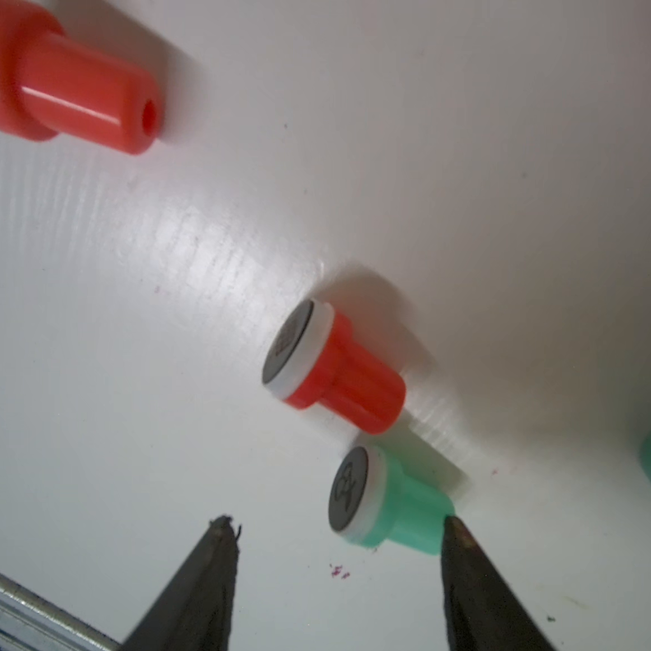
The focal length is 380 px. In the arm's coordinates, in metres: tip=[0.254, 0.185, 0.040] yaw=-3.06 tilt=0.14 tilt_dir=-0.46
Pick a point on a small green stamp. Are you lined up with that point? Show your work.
Small green stamp: at (391, 500)
Spot straight below the gripper: (346, 496)
Offset right in the image ≈ 0.012 m
Offset up in the image ≈ 0.002 m
Image right, in the arm's axes = (cos(yaw), sin(yaw)) = (cos(-3.06), sin(-3.06)) = (-0.997, -0.082)
Image up, in the arm's axes = (-sin(yaw), cos(yaw)) = (0.082, -0.997)
Move = offset right · image right + offset up · image up = 0.012 · (-0.997, -0.082) + 0.002 · (0.082, -0.997) = (-0.012, -0.003) m
Target = tip + move = (0.254, 0.185) + (-0.012, -0.003) = (0.242, 0.182) m
Length of the move = √((-0.012)² + (-0.003)²) = 0.012 m
Lined up (within 0.02 m)? 0.012 < 0.02, so yes
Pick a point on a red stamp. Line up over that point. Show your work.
Red stamp: at (335, 371)
Spot straight below the gripper: (346, 496)
Offset right in the image ≈ -0.003 m
Offset up in the image ≈ 0.038 m
Image right, in the arm's axes = (cos(yaw), sin(yaw)) = (cos(-3.06), sin(-3.06)) = (-0.997, -0.082)
Image up, in the arm's axes = (-sin(yaw), cos(yaw)) = (0.082, -0.997)
Move = offset right · image right + offset up · image up = -0.003 · (-0.997, -0.082) + 0.038 · (0.082, -0.997) = (0.006, -0.038) m
Target = tip + move = (0.254, 0.185) + (0.006, -0.038) = (0.260, 0.147) m
Length of the move = √(0.006² + (-0.038)²) = 0.038 m
Already lined up (within 0.02 m)? 0.038 ≥ 0.02, so no
